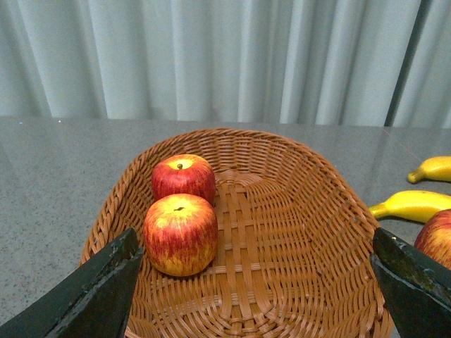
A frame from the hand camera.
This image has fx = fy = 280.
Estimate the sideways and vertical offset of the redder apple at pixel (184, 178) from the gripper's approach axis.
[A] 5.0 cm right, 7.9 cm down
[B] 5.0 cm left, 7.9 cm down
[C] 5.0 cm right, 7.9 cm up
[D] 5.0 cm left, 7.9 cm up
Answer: B
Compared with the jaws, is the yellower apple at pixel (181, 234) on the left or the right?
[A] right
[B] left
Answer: B
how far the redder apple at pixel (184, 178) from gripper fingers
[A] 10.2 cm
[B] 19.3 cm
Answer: B
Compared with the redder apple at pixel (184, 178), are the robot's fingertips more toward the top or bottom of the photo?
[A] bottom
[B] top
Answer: A
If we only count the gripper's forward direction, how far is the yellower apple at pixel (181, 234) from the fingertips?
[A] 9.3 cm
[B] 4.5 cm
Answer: A
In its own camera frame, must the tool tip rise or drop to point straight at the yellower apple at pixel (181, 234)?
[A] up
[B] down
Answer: B
